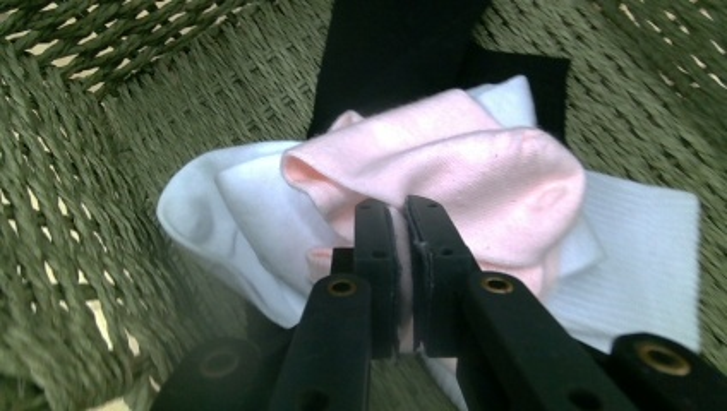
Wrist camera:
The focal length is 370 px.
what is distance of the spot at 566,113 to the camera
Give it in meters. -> Approx. 0.181 meters.
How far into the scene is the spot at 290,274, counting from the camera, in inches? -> Approx. 5.6 inches.
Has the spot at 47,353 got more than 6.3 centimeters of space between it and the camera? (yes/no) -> Yes.
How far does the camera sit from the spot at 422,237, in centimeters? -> Approx. 8.4 centimeters.
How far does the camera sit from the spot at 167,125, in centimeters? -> Approx. 19.0 centimeters.
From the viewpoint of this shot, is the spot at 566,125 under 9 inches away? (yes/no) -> Yes.
